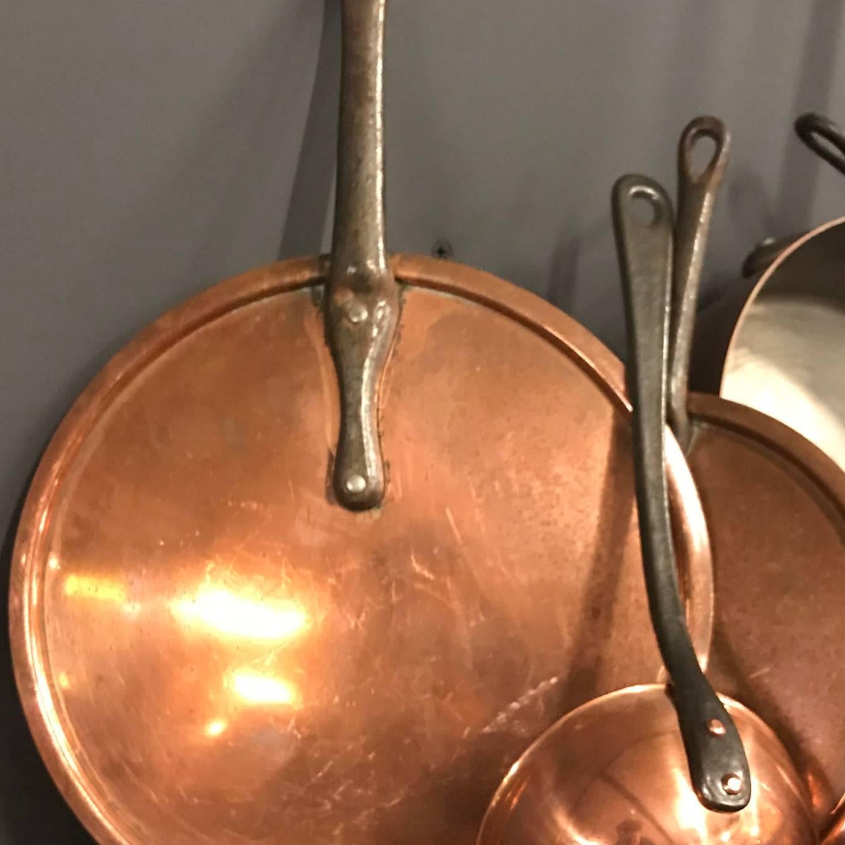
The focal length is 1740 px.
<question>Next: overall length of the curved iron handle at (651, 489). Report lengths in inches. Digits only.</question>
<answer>10.4</answer>
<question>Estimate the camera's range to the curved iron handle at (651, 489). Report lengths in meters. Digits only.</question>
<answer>0.725</answer>
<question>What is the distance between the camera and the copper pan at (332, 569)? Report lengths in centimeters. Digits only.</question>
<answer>73.8</answer>
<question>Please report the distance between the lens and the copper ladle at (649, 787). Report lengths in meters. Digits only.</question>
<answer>0.651</answer>
